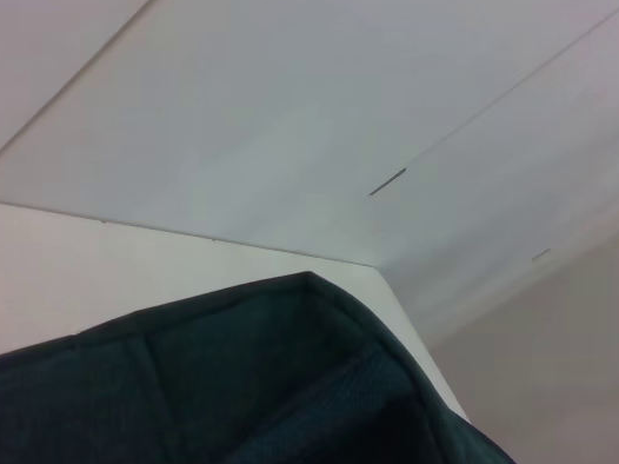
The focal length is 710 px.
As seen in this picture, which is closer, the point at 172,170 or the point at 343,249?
the point at 172,170

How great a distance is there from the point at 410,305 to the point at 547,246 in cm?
31.0

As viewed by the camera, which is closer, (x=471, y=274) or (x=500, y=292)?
(x=471, y=274)

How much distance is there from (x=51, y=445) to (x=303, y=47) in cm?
26.3

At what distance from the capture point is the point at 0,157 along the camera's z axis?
1.289 ft

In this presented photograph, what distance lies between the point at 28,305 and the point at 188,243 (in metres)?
0.190

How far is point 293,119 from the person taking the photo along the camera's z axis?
19.89 inches

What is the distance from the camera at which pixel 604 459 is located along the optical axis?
1605 millimetres

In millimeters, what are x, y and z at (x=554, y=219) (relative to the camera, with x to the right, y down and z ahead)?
(395, -20, 1167)

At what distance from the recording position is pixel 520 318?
1679 mm

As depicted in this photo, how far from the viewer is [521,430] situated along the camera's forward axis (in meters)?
1.669

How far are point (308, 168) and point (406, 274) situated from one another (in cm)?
48.5

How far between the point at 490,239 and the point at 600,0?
0.545 metres

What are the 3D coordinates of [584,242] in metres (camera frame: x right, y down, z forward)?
(0.556, 0.021, 1.472)

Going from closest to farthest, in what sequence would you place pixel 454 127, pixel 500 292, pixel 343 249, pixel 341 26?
pixel 341 26, pixel 454 127, pixel 343 249, pixel 500 292

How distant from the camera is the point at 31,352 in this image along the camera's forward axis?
1.215 feet

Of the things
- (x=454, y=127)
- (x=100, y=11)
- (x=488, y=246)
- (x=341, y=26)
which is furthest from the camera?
(x=488, y=246)

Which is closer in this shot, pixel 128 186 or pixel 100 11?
pixel 100 11

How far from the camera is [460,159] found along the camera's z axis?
2.397 ft

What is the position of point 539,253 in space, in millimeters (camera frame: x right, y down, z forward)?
(433, 41, 1364)

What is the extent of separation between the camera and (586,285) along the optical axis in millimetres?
1628

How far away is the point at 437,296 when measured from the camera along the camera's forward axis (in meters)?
1.254

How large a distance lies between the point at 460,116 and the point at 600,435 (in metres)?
1.227
